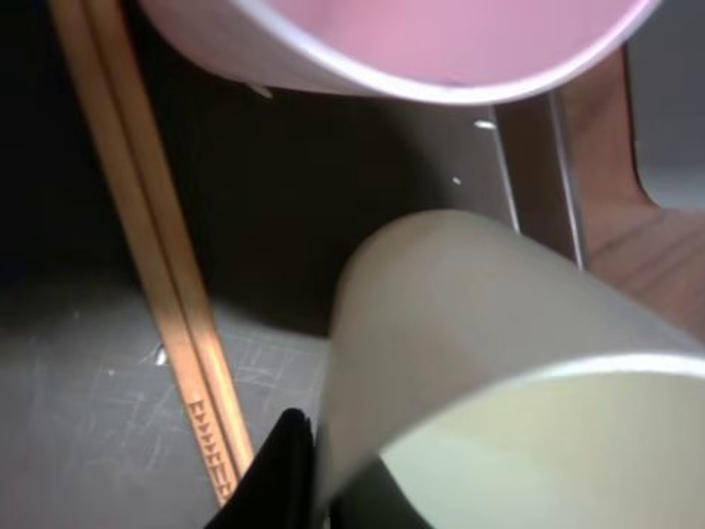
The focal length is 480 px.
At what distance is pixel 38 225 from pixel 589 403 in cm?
14.2

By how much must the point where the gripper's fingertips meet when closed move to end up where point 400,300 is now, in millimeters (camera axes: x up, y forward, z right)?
(27, 2, 19)

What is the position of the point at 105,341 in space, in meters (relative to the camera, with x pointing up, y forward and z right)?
(-0.020, 0.120, -0.065)

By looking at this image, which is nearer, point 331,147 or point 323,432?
point 323,432

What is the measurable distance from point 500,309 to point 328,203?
7.1 cm

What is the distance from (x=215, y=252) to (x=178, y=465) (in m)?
0.066

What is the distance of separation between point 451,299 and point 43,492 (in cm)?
12.1

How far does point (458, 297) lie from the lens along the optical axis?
0.089 m

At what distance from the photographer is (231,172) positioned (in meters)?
0.125

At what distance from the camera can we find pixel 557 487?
125 mm

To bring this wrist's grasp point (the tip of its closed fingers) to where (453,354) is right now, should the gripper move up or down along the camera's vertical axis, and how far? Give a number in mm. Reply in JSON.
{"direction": "up", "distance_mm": 20}

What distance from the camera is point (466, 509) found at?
12.4 centimetres

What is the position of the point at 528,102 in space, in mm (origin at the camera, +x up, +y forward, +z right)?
(53, 161, 57)

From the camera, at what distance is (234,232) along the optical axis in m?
0.129

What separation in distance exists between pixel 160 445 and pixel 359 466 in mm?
94

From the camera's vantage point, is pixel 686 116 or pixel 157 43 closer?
pixel 157 43

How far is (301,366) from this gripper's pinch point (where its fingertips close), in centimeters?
5.5

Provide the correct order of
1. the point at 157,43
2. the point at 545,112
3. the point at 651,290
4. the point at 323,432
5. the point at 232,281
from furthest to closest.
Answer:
the point at 651,290
the point at 545,112
the point at 232,281
the point at 157,43
the point at 323,432

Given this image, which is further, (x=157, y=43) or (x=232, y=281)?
(x=232, y=281)

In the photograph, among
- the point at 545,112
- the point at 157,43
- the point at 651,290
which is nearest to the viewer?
the point at 157,43

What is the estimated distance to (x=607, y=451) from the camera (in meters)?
0.122

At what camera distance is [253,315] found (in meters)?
0.138

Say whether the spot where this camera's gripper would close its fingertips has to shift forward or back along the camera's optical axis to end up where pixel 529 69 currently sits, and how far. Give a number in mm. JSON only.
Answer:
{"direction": "back", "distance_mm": 38}

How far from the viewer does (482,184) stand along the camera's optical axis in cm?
16.4

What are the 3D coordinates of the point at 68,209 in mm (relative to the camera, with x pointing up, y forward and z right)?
(13, 109, -68)

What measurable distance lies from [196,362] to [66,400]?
3.5cm

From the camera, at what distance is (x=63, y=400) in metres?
0.119
